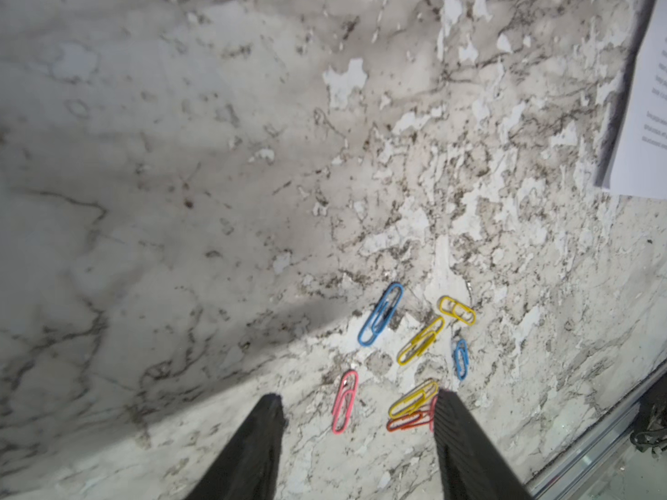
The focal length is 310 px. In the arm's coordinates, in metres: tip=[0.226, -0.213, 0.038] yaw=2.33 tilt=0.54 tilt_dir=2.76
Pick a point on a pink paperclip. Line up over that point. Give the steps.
Pink paperclip: at (346, 392)
Spot straight below the gripper: (320, 359)
Error right in the image ≈ 0.010 m
Error up in the image ≈ -0.018 m
Image right, in the arm's axes = (cos(yaw), sin(yaw)) = (cos(2.33), sin(2.33)) = (-0.688, 0.725)
Image up, in the arm's axes = (-sin(yaw), cos(yaw)) = (-0.725, -0.688)
Move = error right · image right + error up · image up = 0.010 · (-0.688, 0.725) + (-0.018) · (-0.725, -0.688) = (0.006, 0.020) m
New position = tip + move = (0.226, -0.213) + (0.006, 0.020) = (0.232, -0.193) m
Length of the move = √(0.006² + 0.020²) = 0.021 m
Lined up to begin with (within 0.02 m)? 0.021 ≥ 0.02, so no
